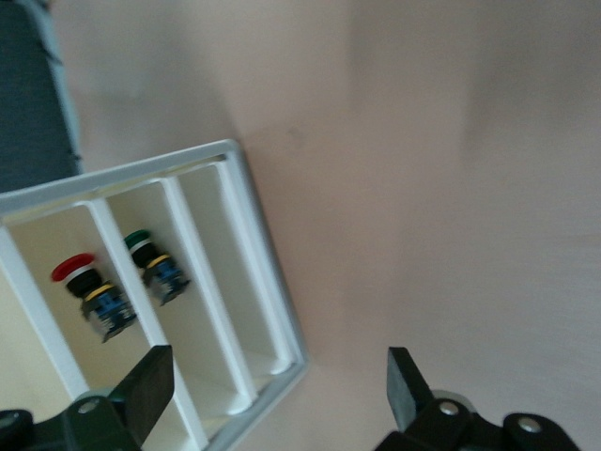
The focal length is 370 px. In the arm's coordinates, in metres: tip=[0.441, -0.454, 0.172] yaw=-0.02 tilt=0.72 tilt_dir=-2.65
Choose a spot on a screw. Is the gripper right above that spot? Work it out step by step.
Screw: at (527, 423)
Where the gripper would land: (425, 233)
Offset right in the picture ≈ 0.091 m
Offset up in the picture ≈ 0.037 m, after correcting for the viewing angle (in raw pixels, the point is below the landing spot)
Picture right, in the arm's axes = (cos(yaw), sin(yaw)) = (cos(-0.02), sin(-0.02)) = (1.000, -0.020)
Picture up, in the arm's axes = (-sin(yaw), cos(yaw)) = (0.020, 1.000)
Move = offset right × picture right + offset up × picture up = 0.091 × (1.000, -0.020) + 0.037 × (0.020, 1.000) = (0.092, 0.035) m
Target = tip + move = (0.441, -0.454) + (0.092, 0.035) = (0.533, -0.419) m
Length of the move = √(0.092² + 0.035²) = 0.098 m
Lined up (within 0.02 m)? 0.098 ≥ 0.02, so no
